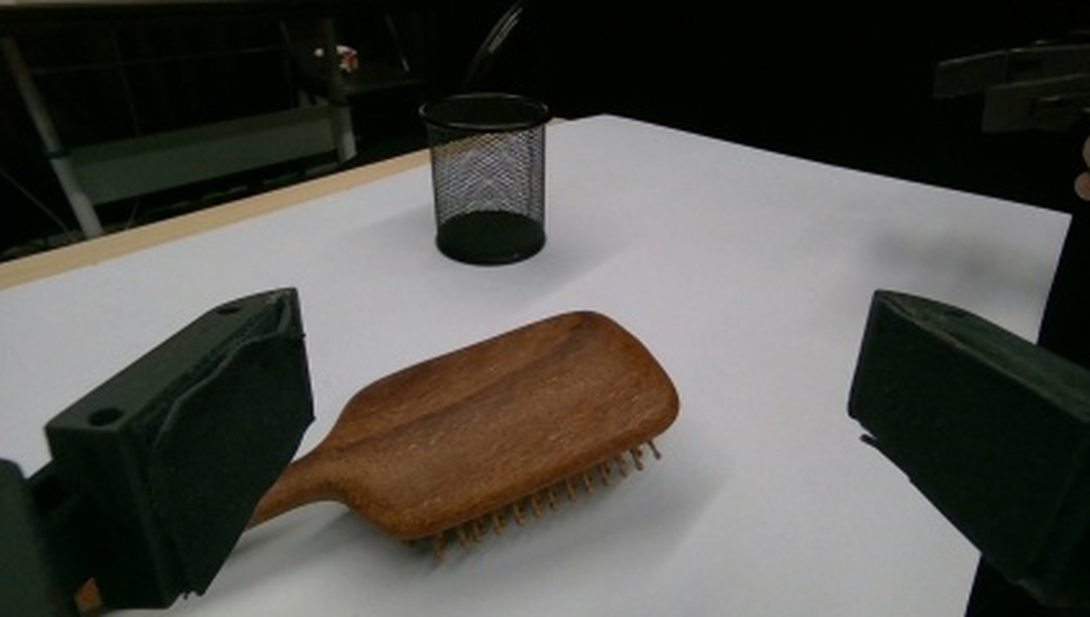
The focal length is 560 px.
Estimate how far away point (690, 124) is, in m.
0.83
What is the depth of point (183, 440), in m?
0.06
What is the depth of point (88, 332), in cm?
31.4
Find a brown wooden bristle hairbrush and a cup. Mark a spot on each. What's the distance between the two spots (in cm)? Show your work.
Brown wooden bristle hairbrush: pixel (515, 420), depth: about 20.8 cm
Cup: pixel (474, 176), depth: about 36.6 cm
Difference across the image: about 13.3 cm
Depth difference = 36.6 - 20.8 = 15.8 cm
Total distance = sqrt(difference across the image^2 + depth difference^2) = sqrt(13.3^2 + 15.8^2) = 20.7 cm
